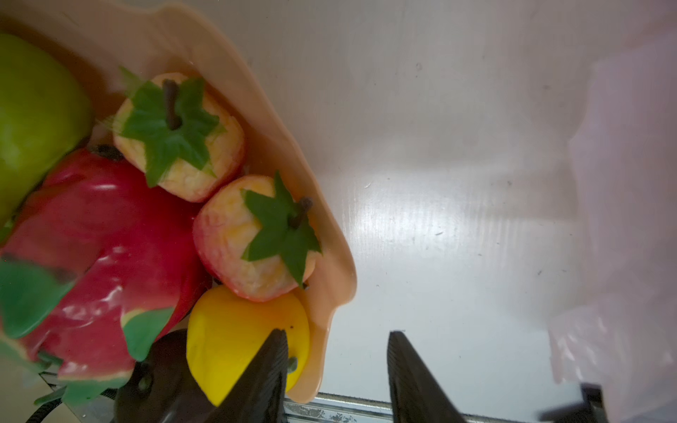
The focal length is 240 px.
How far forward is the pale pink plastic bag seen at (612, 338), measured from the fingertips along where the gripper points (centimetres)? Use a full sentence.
To be level with the pale pink plastic bag seen at (612, 338), the gripper must still advance 4.8 cm.

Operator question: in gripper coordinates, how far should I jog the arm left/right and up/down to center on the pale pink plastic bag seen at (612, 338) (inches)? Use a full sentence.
The sideways and vertical offset from the gripper's axis to the pale pink plastic bag seen at (612, 338) is 7.7 in right and 2.5 in down.

